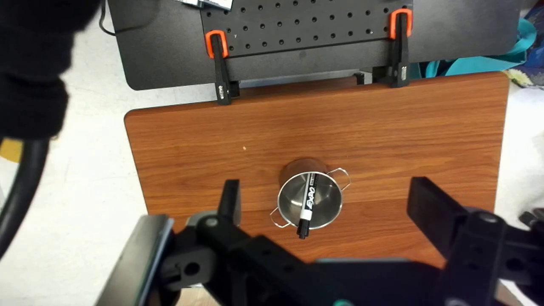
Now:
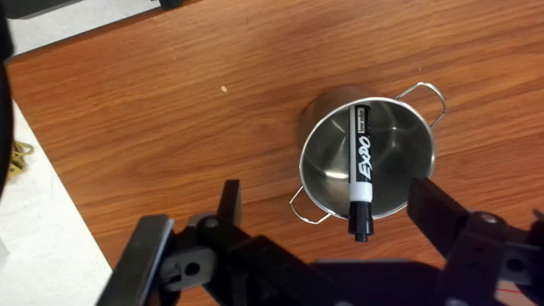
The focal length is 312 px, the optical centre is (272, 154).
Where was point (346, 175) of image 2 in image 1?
[301, 204]
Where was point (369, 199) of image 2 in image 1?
[309, 219]
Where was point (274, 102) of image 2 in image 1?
[270, 159]
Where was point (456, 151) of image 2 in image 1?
[363, 201]
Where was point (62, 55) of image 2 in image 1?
[161, 116]
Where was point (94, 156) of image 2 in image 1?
[163, 171]
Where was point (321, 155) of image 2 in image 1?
[290, 192]
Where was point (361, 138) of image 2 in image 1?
[310, 188]
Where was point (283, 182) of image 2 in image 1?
[266, 202]
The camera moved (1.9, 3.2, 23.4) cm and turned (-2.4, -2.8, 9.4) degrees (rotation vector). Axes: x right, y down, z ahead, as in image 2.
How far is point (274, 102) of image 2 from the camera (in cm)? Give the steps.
Match in image 1: (270, 159)
Lens distortion: small
Without the rotation = (270, 159) rotated by (2.4, 2.8, -9.4) degrees = (285, 145)
Disparity in y = 145 - 102 = 43 px
Pixels from centre = 145 - 154 = -9 px
Depth = (focal length · move down - pixels from centre · move ahead) / disparity = (312 · 3.2 - (-9) · 23.4) / 43 = (998.4 - (-210.6)) / 43 = 1209 / 43 = 28.1 cm
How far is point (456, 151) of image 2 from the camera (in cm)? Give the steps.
Match in image 1: (363, 201)
Lens distortion: small
Without the rotation = (363, 201) rotated by (2.4, 2.8, -9.4) degrees = (385, 172)
Disparity in x = 385 - 456 = -71 px
Pixels from centre = 385 - 272 = 113 px
Depth = (focal length · move right - pixels from centre · move ahead) / disparity = (312 · 1.9 - 113 · 23.4) / (-71) = (592.8 - 2644.2) / (-71) = -2051.4 / (-71) = 28.9 cm
